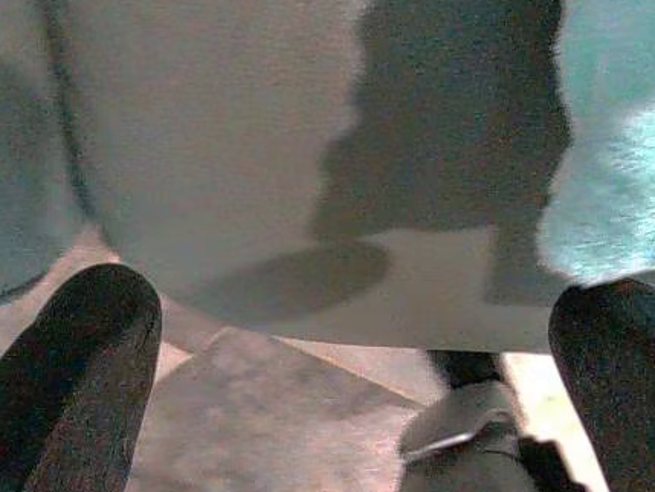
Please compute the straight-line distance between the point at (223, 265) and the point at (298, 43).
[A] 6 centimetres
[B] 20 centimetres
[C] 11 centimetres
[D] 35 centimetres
[A] 6 centimetres

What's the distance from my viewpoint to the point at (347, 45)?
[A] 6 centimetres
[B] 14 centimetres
[B] 14 centimetres

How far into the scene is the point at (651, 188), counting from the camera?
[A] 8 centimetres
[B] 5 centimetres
[A] 8 centimetres

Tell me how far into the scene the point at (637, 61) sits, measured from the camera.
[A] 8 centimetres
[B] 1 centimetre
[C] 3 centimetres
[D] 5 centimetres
[A] 8 centimetres

